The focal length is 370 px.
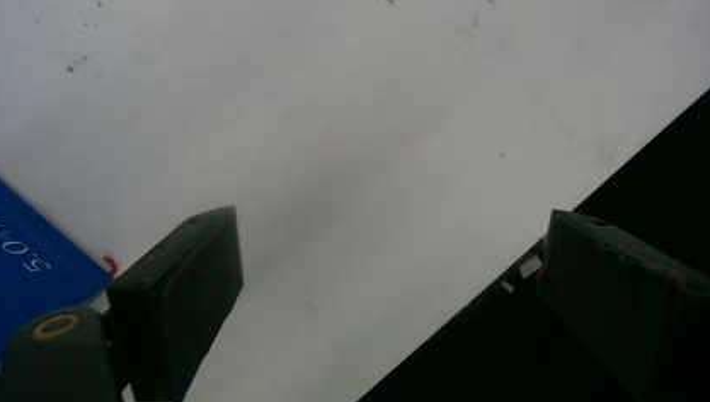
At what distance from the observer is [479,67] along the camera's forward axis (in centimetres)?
19.3

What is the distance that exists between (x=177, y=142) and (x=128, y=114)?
0.082 feet

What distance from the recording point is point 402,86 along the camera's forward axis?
0.618ft

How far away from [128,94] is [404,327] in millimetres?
184

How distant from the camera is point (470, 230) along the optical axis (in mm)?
206

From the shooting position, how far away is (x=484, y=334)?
0.823 ft

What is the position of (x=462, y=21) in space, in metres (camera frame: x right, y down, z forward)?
(0.055, -0.092, 0.188)

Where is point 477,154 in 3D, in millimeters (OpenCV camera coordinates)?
(66, -25, 200)

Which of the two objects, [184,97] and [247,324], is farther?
[247,324]

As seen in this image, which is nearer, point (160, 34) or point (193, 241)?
point (193, 241)

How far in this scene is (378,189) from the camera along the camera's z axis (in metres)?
0.19

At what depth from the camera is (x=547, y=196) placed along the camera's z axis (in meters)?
0.21

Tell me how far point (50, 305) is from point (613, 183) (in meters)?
0.29

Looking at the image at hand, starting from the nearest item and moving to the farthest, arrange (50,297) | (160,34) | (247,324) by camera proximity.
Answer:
(50,297) < (160,34) < (247,324)

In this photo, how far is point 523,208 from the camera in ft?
0.68

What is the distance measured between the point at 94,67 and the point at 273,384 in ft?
0.60

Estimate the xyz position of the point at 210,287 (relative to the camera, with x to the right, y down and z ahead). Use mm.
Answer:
(-31, 19, 80)

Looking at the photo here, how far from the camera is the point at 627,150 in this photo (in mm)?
213

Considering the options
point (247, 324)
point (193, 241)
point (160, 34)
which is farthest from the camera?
point (247, 324)

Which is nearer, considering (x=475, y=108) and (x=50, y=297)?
(x=50, y=297)

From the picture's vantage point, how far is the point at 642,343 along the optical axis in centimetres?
6.5

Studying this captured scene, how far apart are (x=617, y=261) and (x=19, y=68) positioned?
0.758ft

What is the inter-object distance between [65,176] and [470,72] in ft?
0.67
